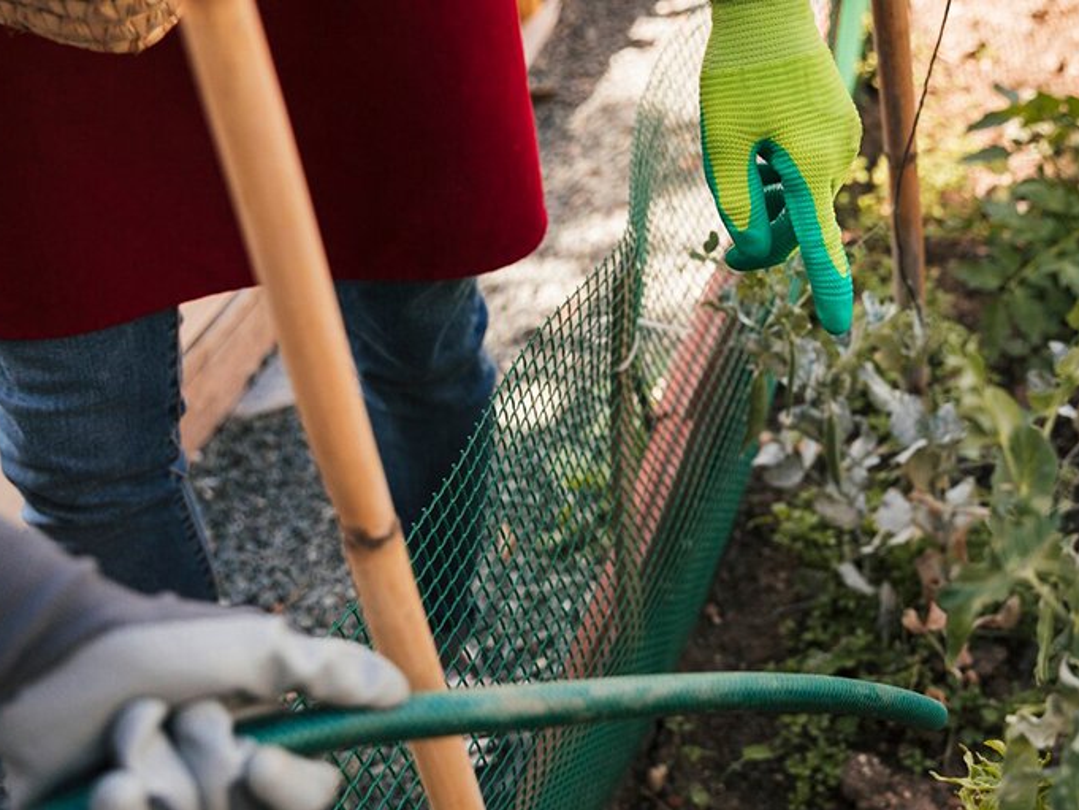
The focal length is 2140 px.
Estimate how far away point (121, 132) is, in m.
1.364
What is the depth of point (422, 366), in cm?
156.2
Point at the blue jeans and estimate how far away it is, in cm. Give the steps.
Location: (133, 422)
Edge pixels: (0, 465), (490, 365)
Span in pixels = √((490 - 0)² + (465 - 365)²) = 500 px
Physical span ≈ 34.7 cm
Depth = focal length × physical span / span in pixels = 2140 × 34.7 / 500 = 148.5 cm
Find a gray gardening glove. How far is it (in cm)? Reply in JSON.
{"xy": [125, 698], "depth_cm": 89.8}
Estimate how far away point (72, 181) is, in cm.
135.8
